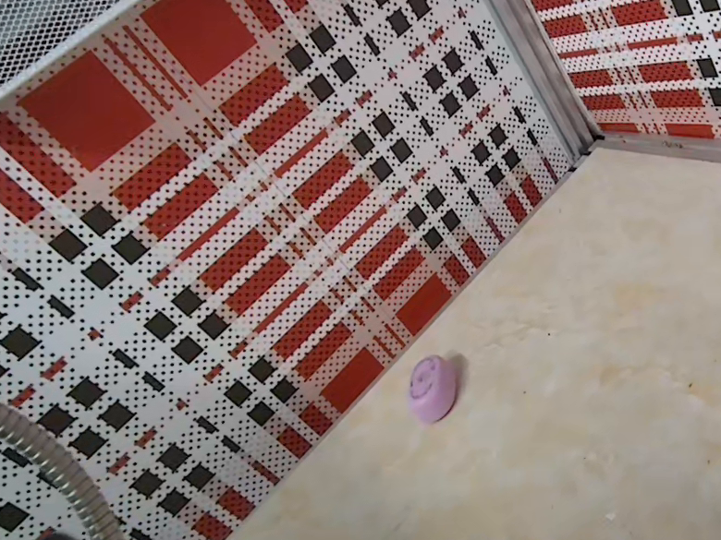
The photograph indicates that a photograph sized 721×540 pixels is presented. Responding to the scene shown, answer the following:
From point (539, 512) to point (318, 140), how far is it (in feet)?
1.35

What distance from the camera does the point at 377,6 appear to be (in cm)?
66.2

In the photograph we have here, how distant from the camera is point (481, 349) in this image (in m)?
0.59

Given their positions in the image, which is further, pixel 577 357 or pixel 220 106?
pixel 220 106

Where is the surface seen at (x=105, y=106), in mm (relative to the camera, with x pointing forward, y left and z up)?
(605, 204, 132)

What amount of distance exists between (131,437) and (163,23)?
1.173ft

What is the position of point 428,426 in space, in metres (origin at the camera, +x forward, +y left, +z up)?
(0.566, -0.066, -0.131)

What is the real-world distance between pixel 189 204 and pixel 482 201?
0.32m

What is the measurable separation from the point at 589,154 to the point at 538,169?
6.9cm

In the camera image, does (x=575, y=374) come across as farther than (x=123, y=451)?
No

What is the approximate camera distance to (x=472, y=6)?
69.6 cm

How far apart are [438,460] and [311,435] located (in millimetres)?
240

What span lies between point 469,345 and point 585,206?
7.52 inches

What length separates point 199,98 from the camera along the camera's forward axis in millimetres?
627

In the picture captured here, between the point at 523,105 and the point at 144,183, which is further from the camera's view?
the point at 523,105

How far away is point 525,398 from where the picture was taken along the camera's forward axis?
504 millimetres

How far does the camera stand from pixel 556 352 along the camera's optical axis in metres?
0.51

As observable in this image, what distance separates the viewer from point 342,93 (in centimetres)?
67.1

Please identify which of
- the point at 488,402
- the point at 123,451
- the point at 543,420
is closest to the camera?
the point at 543,420

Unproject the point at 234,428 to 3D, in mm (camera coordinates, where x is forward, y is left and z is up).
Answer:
(705, 117, -152)

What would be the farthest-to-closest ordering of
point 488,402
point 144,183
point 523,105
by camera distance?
1. point 523,105
2. point 144,183
3. point 488,402

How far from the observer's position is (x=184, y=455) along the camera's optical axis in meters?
0.69

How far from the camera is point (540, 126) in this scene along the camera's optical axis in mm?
761
